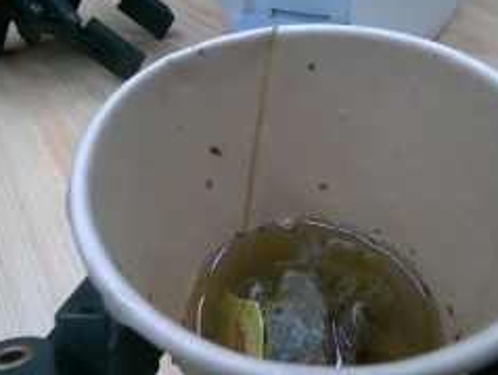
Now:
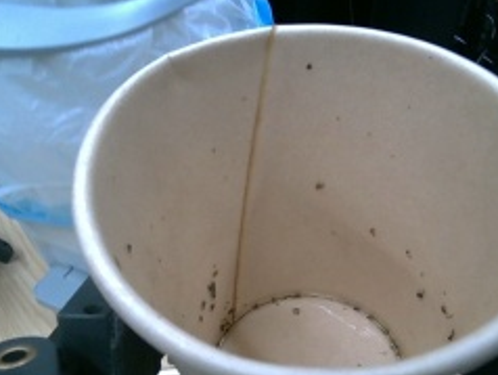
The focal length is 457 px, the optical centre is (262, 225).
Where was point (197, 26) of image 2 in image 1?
out of view
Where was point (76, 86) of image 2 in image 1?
out of view
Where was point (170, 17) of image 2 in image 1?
out of view
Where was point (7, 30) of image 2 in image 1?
out of view
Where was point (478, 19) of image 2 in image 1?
out of view
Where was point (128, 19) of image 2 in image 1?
out of view
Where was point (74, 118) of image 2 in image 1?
out of view
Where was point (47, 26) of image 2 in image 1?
out of view
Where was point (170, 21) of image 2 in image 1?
out of view
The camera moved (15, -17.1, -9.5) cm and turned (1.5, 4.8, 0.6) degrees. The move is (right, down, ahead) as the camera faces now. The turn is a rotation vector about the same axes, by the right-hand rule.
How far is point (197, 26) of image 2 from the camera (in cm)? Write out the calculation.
Match in image 1: out of view, so can't triangulate
Depth ≈ 26.1 cm
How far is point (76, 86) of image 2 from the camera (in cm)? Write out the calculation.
Match in image 1: out of view, so can't triangulate
Depth ≈ 23.3 cm
